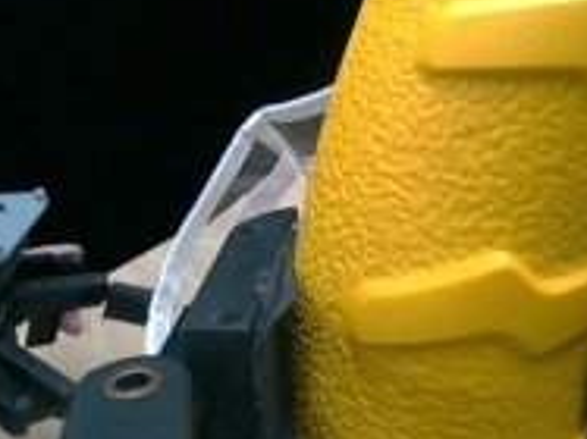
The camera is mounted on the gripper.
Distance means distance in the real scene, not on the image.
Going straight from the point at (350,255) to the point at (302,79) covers 148.8 centimeters.
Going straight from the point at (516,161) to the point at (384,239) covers 1.6 centimeters.
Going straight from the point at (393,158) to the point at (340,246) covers 1.2 centimeters.
